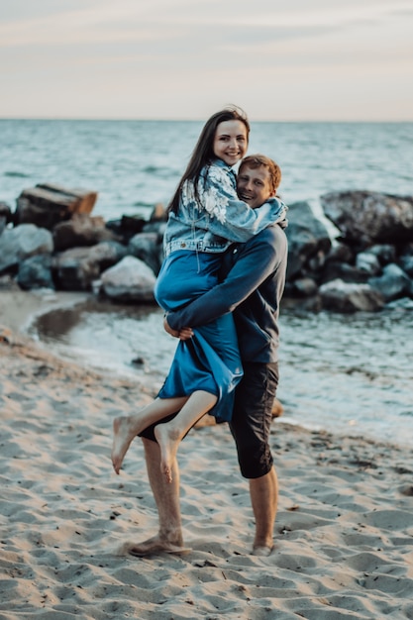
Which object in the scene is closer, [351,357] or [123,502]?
[123,502]

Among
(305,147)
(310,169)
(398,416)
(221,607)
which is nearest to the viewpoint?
(221,607)

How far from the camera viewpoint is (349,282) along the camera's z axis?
1545 centimetres

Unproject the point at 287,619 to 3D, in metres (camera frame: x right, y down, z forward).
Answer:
(0.36, 1.39, 3.68)

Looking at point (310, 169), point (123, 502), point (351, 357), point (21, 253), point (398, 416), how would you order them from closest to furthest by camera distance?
point (123, 502) → point (398, 416) → point (351, 357) → point (21, 253) → point (310, 169)

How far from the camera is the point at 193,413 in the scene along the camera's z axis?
398 cm

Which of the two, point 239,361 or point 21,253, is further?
point 21,253

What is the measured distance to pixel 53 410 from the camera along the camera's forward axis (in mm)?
7273

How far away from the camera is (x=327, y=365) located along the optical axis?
10.1 metres

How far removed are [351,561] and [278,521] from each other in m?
0.74

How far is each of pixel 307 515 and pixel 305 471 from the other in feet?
3.37

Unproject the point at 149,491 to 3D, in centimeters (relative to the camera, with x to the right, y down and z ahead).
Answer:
(-39, 124, 561)

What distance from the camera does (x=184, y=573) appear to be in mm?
4152

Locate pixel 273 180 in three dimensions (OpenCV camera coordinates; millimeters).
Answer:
(343, -658, 4172)

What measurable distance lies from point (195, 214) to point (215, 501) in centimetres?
230

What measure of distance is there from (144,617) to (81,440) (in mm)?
3042

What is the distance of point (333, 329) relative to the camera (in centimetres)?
1209

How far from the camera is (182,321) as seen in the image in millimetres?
4027

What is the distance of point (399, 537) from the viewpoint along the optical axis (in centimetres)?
486

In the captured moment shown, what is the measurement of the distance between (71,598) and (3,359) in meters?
5.44

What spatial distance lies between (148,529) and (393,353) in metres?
6.55

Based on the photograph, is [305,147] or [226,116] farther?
[305,147]

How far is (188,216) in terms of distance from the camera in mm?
4078
